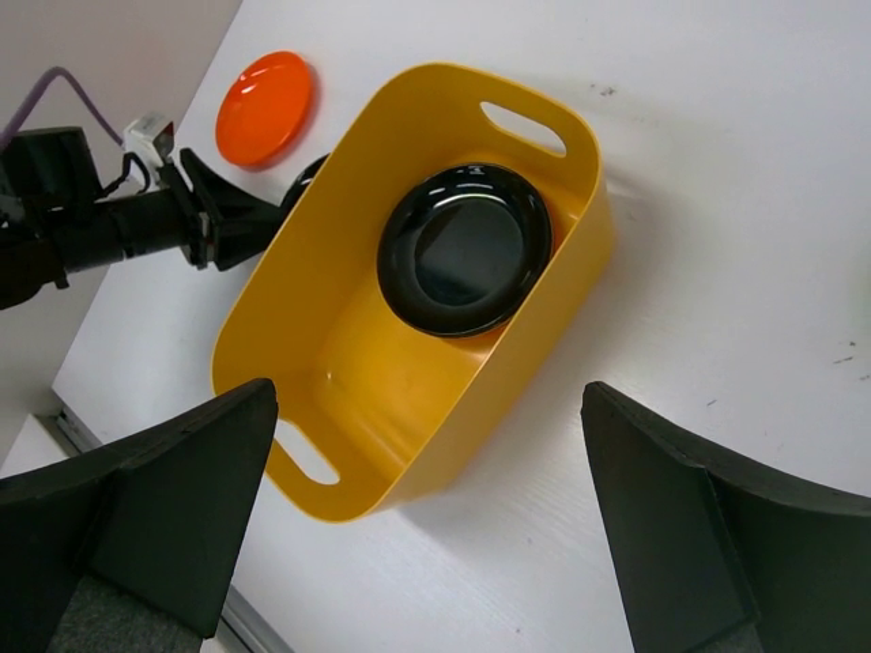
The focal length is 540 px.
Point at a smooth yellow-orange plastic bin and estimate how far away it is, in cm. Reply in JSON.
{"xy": [395, 402], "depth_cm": 46.7}
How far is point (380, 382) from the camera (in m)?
0.479
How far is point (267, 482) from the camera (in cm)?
51.5
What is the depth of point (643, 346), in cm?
38.6
